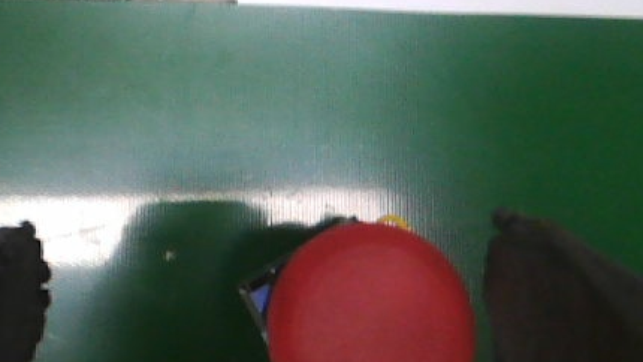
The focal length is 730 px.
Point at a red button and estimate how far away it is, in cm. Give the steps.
Pixel: (371, 322)
Edge pixels: (268, 334), (473, 334)
Size in the image = 473 - 268 = 205 px
Physical size ≈ 3.7 cm
Depth = focal length * physical size / size in the image = 730 * 3.7 / 205 = 13.2 cm
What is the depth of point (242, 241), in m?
0.206
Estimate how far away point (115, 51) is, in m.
0.212
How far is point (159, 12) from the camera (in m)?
0.214
